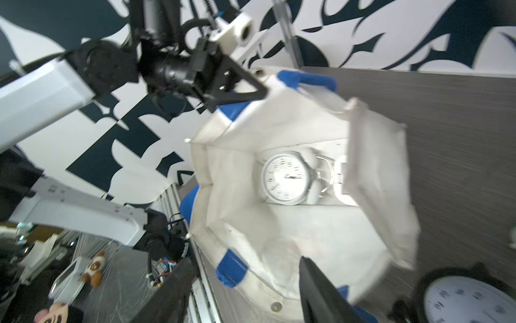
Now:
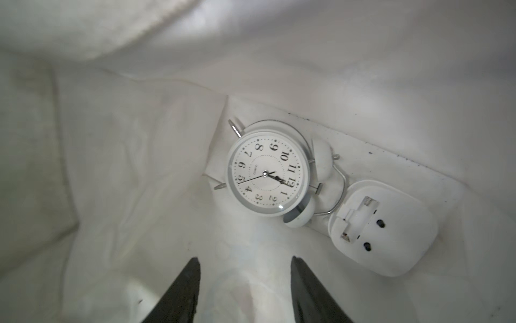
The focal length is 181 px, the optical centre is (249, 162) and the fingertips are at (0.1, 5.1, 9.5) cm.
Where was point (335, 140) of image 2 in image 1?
[318, 145]
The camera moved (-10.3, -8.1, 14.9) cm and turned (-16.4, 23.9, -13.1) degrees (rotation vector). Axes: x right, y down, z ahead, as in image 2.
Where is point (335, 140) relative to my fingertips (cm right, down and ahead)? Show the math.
In image 1: (318, 145)
Lens distortion: small
Without the rotation = (318, 145) rotated by (16.4, -23.9, 13.1) degrees = (249, 101)
Shift in x = 249 - 335 = -86 px
Pixels from centre = 249 - 249 = 0 px
Depth = (focal length * move right - pixels from centre * move ahead) / shift = (181 * (-10.3) - 0 * 14.9) / (-86) = (-1864.3 - 0) / (-86) = -1864.3 / (-86) = 21.7 cm
Right of the camera: about 10.3 cm
Down from the camera: about -2.4 cm
From the fingertips = (right, down, depth) - fingertips = (10.3, -2.4, 21.7) - (0.1, 5.1, 9.5) = (10.2, -7.5, 12.2) cm
If I closed now, would that point be between the fingertips? no
